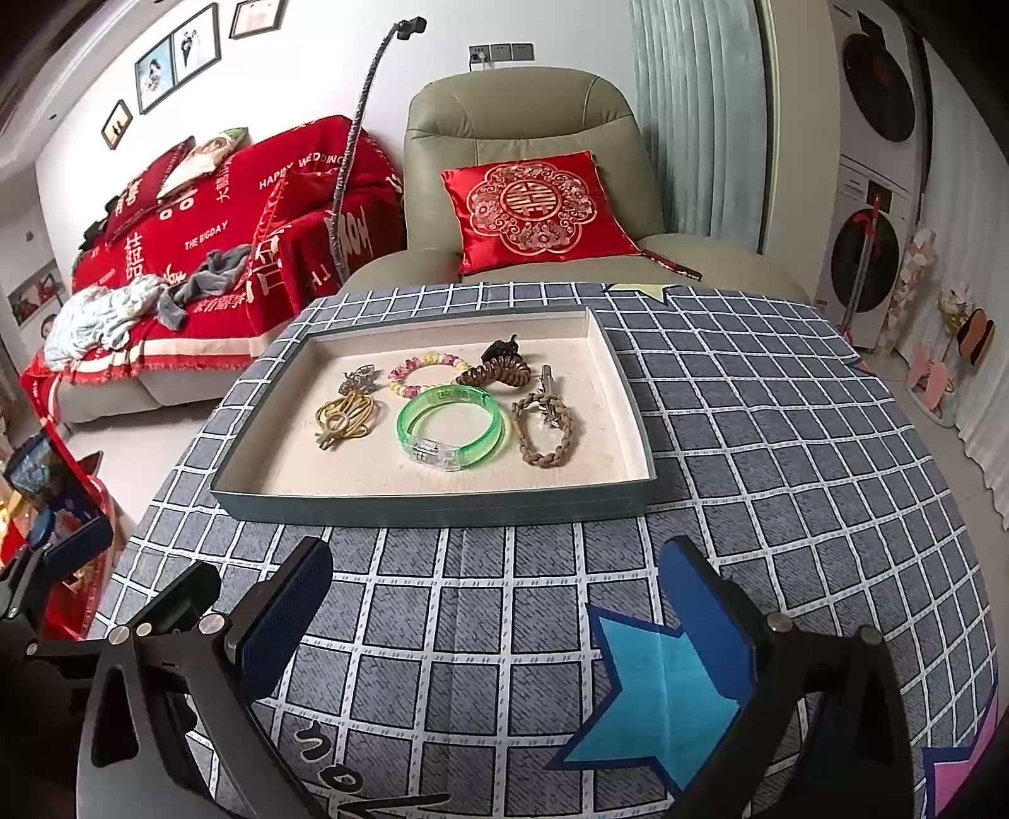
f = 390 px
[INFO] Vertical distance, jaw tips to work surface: 8.0 centimetres
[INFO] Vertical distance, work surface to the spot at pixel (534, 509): 1.8 centimetres
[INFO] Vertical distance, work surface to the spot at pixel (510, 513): 1.5 centimetres
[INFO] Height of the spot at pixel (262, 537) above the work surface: 0.0 centimetres
